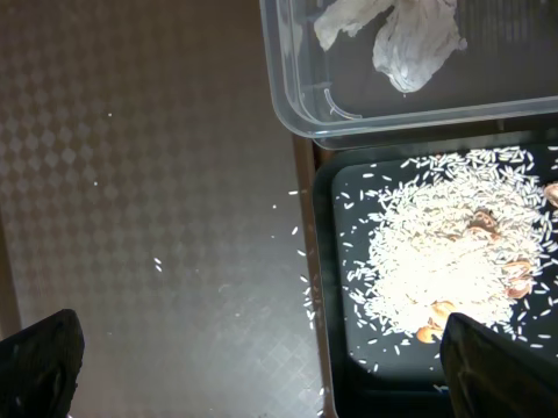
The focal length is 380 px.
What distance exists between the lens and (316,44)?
9.87 inches

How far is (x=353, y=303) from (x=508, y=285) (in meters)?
0.099

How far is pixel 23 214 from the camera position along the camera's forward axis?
31.6cm

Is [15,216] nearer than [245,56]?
No

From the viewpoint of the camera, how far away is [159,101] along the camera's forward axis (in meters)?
0.282

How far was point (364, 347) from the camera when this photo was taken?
0.902 ft

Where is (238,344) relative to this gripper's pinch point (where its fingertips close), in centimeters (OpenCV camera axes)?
(-2.6, 7.1, 19.8)

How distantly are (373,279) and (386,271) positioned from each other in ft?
0.035

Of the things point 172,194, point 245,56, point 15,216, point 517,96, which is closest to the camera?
point 517,96

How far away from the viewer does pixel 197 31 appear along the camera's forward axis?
270mm

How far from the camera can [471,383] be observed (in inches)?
3.38

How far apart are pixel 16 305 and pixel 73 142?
0.535 ft

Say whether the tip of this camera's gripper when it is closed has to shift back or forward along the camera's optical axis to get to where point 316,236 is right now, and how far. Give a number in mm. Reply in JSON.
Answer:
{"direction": "forward", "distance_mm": 173}

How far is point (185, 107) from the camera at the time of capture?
278 mm

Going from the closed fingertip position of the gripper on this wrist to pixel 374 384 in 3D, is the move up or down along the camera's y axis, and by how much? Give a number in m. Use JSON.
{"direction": "down", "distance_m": 0.093}

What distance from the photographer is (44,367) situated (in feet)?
0.254

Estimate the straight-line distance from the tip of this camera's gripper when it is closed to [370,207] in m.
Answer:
0.184

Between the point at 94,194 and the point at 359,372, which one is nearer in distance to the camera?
the point at 359,372

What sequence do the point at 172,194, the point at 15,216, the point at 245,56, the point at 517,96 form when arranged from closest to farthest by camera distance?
1. the point at 517,96
2. the point at 245,56
3. the point at 172,194
4. the point at 15,216

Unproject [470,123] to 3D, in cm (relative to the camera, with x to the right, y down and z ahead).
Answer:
(12.0, -5.4, 24.3)

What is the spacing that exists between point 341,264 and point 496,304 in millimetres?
102

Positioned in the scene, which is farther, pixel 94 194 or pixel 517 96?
pixel 94 194

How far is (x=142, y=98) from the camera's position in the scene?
28.4cm

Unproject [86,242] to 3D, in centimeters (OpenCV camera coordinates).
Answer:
(-16.2, 2.8, 30.8)

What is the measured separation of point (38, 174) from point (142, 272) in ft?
0.408

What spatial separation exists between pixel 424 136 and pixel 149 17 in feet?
0.708

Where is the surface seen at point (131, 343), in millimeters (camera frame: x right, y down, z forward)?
(-124, 113, 311)
